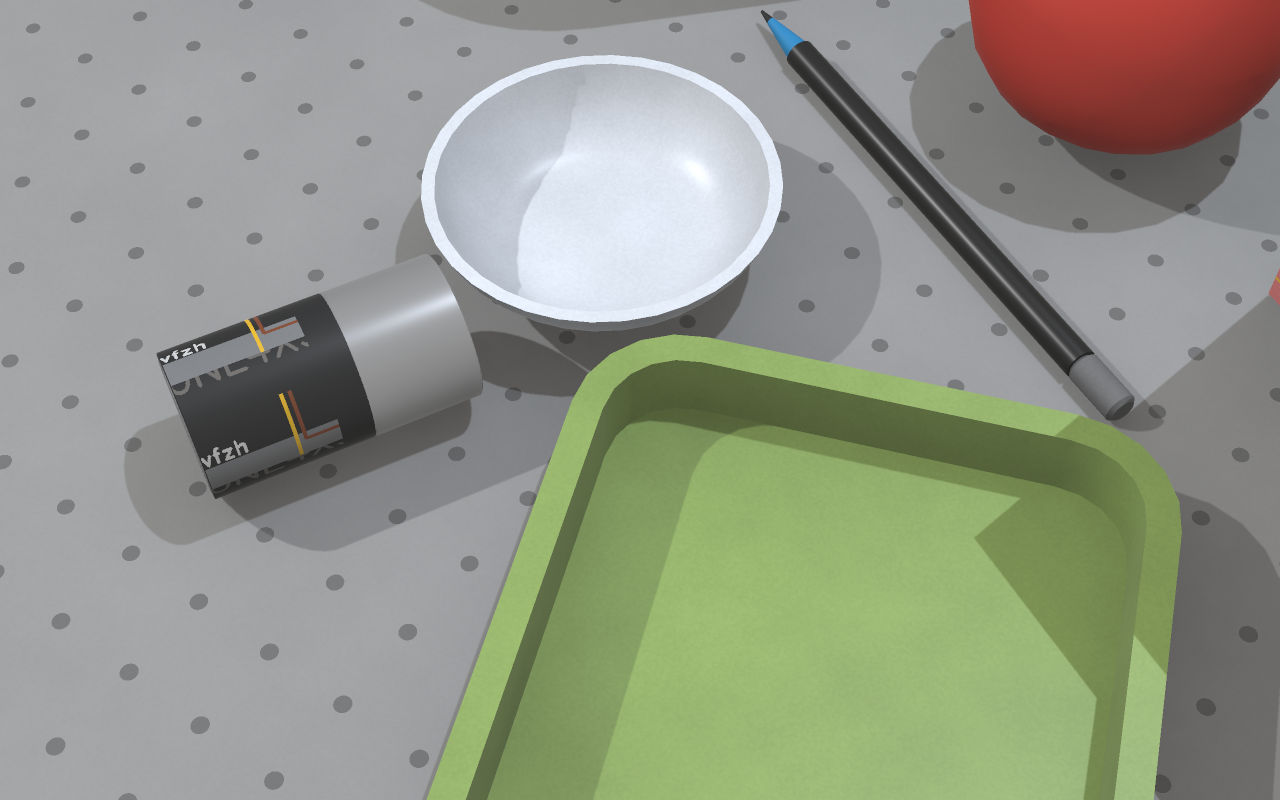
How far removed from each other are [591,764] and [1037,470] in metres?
0.113

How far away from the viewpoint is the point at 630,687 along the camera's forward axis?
0.341 m

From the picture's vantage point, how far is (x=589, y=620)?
35.0cm

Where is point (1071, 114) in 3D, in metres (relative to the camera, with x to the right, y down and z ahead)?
(0.099, -0.066, 0.397)

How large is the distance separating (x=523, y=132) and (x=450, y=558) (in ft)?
0.374

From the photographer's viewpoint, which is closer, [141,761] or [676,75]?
[141,761]

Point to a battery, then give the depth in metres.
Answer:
[322,374], 0.353 metres

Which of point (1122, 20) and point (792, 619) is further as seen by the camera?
point (1122, 20)

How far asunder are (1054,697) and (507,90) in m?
0.190

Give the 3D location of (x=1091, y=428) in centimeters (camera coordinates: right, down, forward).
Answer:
(9.3, 0.6, 35.5)

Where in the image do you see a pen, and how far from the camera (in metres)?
[957,227], 0.405 metres

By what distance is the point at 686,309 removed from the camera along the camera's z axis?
14.83 inches

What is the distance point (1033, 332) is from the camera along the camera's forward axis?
0.390 metres

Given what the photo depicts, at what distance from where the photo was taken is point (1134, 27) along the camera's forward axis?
37.6cm

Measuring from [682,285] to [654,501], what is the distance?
0.190 ft

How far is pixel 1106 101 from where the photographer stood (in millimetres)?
389

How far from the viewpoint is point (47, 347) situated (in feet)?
1.298

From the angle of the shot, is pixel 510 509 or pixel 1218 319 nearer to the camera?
pixel 510 509

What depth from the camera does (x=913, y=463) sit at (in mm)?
371
